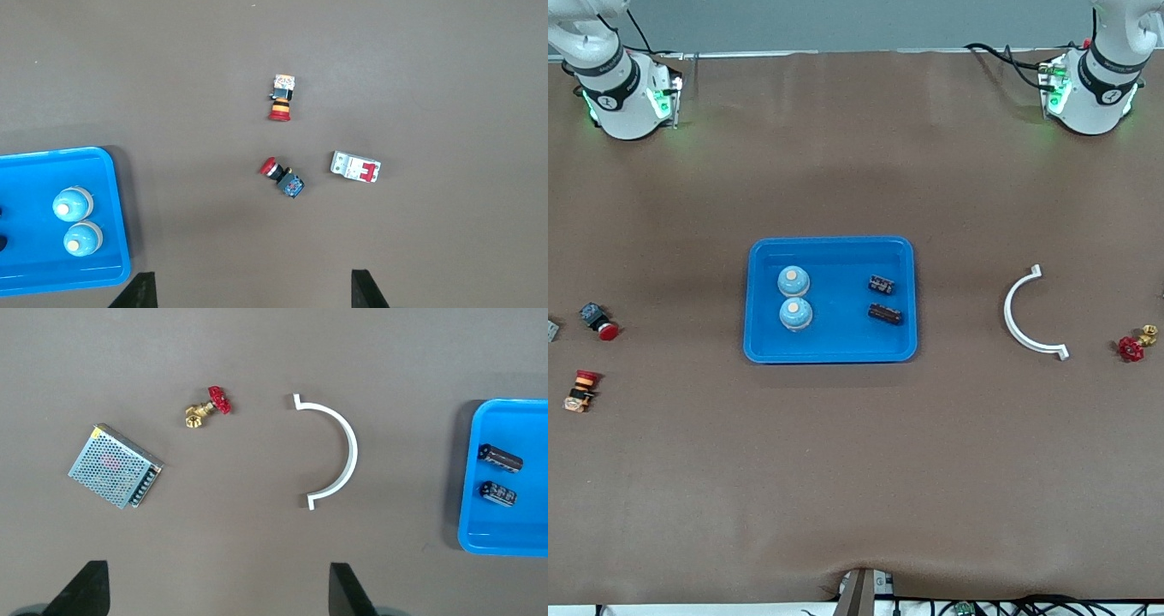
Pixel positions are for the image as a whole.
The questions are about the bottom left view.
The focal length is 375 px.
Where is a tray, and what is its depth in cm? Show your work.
Location: (509, 539)
Opposite edges: (503, 399), (503, 555)
Span in pixels = 555 - 399 = 156 px
Real span ≈ 26.6 cm
Depth = focal length × real span / span in pixels = 375 × 26.6 / 156 = 63.9 cm
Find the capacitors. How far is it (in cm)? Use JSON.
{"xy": [502, 457], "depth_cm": 60.4}
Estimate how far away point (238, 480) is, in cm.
65.7
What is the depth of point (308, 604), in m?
0.690
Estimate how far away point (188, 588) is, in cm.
69.3
